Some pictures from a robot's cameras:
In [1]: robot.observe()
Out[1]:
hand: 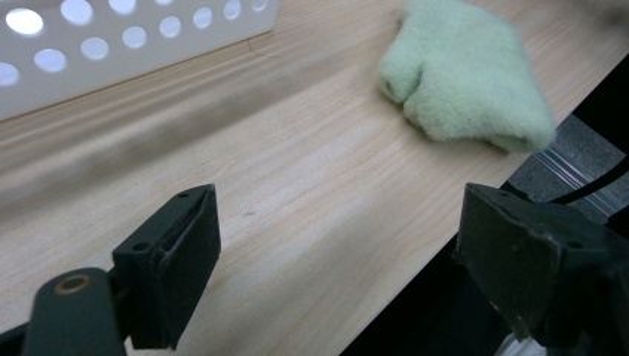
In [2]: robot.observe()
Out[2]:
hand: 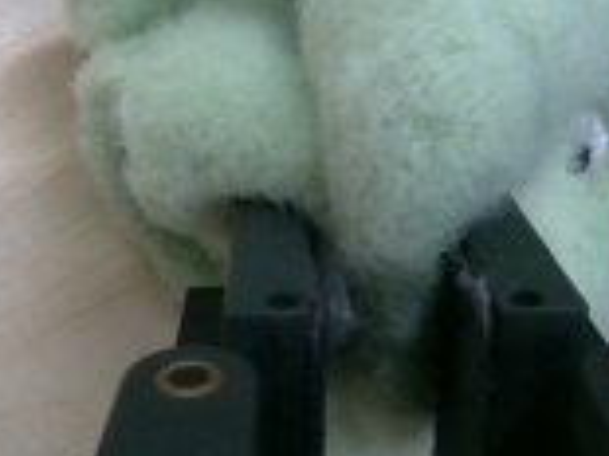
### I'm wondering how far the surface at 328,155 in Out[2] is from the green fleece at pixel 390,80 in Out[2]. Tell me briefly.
Approximately 1.1 cm.

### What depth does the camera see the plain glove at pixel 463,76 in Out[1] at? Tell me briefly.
I'd say 14.9 cm.

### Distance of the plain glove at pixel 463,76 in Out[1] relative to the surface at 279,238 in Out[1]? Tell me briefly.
I get 11.2 cm.

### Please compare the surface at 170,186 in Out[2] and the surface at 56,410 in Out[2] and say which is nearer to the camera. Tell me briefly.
It looks like the surface at 170,186 in Out[2] is nearer.

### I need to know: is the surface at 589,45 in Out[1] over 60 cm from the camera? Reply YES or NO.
NO

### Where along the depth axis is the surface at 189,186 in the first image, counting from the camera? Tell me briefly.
12.5 cm.

